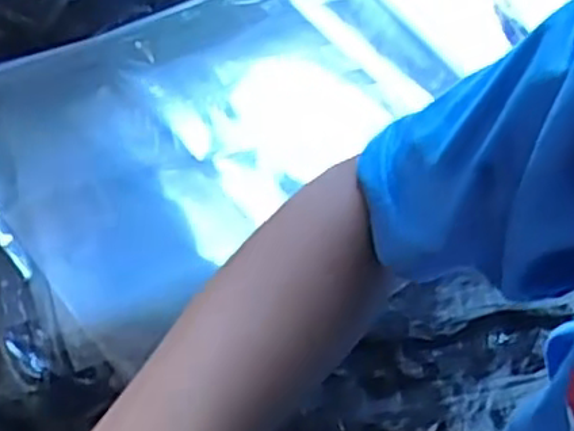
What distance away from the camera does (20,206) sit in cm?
64.4

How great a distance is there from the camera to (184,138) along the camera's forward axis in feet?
2.138

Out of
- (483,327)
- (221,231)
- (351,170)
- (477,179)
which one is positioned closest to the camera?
(477,179)

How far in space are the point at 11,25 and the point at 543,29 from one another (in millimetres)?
513

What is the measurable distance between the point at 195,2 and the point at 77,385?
0.338 meters

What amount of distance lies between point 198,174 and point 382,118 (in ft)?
0.496

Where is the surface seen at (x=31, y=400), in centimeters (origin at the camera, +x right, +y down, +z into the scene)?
(-16.9, 12.2, 57.6)

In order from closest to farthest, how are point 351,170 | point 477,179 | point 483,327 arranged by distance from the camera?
point 477,179 → point 351,170 → point 483,327

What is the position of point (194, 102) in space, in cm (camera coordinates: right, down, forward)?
(-7.3, -9.0, 68.2)

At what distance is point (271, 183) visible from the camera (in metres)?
0.643

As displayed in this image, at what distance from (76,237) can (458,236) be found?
0.346 metres

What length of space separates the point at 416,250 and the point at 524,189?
0.198 ft

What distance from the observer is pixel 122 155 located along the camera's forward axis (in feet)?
2.139

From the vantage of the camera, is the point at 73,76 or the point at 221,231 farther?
the point at 73,76

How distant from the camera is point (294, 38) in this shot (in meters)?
0.723

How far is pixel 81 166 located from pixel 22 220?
59 millimetres

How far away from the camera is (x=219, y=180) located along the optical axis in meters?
0.637

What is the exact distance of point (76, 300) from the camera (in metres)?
0.591

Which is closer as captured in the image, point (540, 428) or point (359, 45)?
point (540, 428)

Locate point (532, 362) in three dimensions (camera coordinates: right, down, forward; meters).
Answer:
(0.204, 0.122, 0.708)

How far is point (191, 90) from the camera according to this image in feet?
2.265

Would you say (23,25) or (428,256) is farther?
(23,25)

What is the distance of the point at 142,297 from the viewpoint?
0.580m
